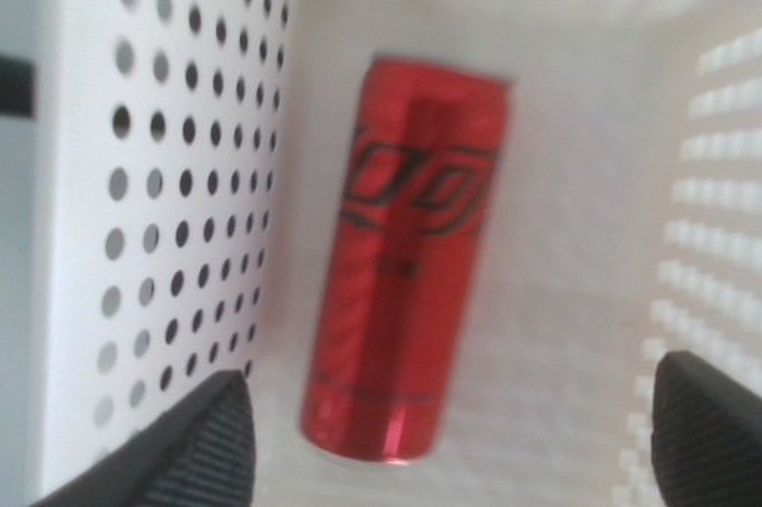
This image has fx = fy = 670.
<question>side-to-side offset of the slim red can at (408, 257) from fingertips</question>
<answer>left 1.4 centimeters</answer>
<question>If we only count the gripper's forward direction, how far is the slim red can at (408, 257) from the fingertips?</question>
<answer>10.4 centimeters</answer>
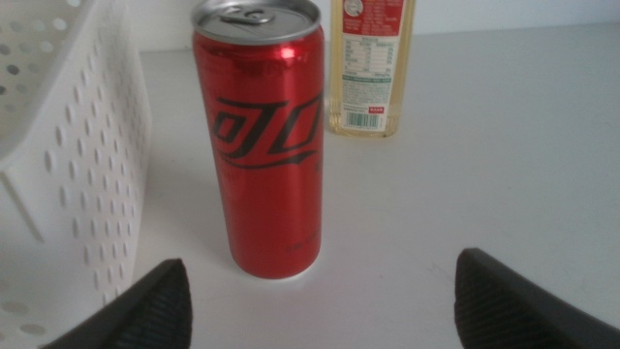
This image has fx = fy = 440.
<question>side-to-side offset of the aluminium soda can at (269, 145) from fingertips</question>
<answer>left 2.1 centimeters</answer>
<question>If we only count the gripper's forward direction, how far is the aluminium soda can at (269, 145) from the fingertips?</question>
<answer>8.1 centimeters</answer>
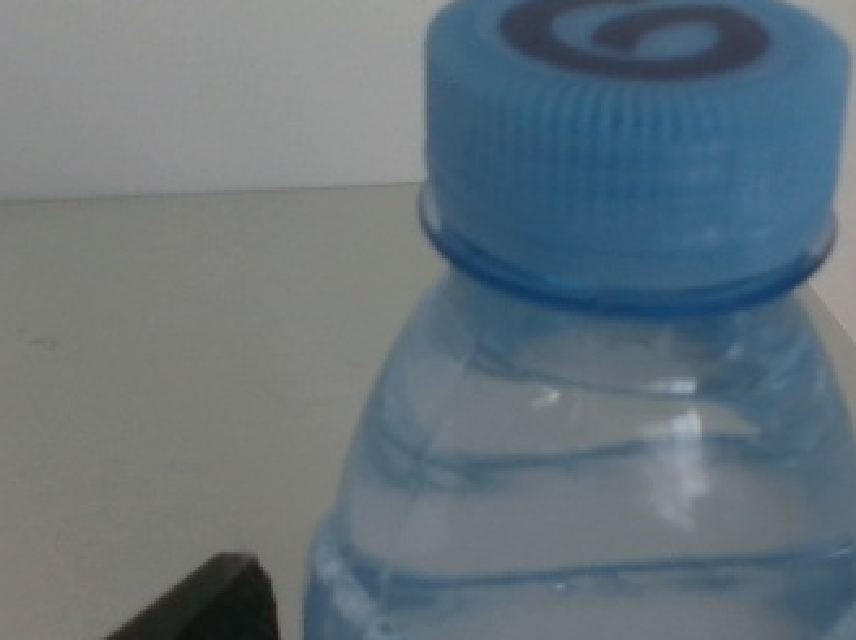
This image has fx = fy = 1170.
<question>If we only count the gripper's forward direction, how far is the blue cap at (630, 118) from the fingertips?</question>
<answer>29.8 centimeters</answer>
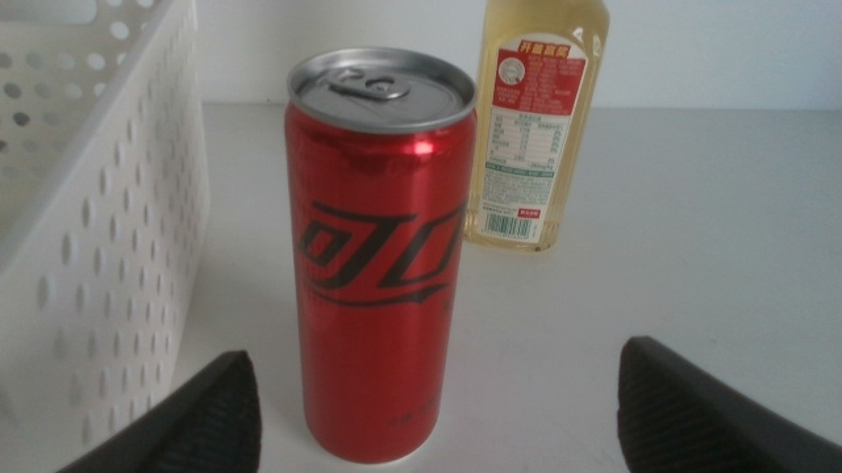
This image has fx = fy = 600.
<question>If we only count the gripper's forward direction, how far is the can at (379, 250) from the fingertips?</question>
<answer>5.5 centimeters</answer>
